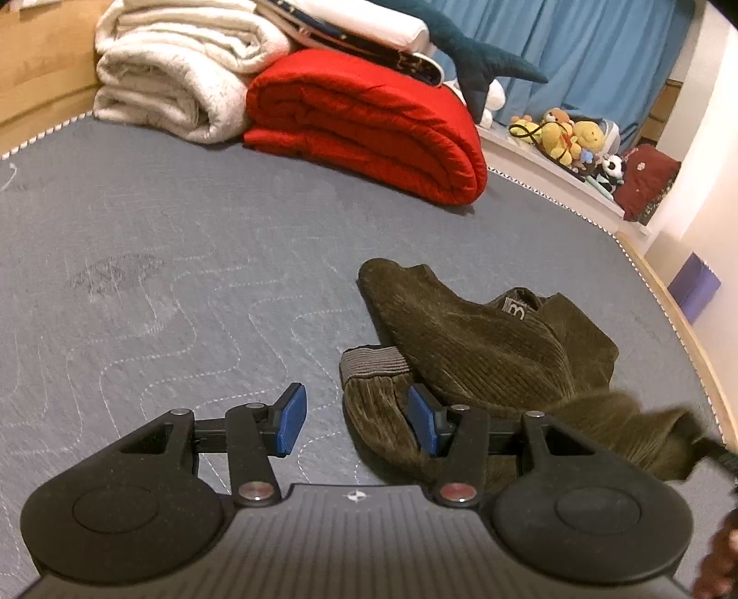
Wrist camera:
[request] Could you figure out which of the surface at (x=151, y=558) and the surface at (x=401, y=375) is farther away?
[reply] It would be the surface at (x=401, y=375).
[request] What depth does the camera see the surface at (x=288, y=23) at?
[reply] 60.6 centimeters or so.
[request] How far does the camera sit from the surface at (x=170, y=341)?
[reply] 32.9 centimeters.
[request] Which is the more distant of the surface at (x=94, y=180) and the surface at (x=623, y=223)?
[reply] The surface at (x=623, y=223) sits farther back.
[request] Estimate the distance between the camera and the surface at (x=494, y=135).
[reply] Around 109.3 centimeters.
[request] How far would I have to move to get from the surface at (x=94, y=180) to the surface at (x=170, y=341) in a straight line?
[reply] That's roughly 45.7 centimeters.
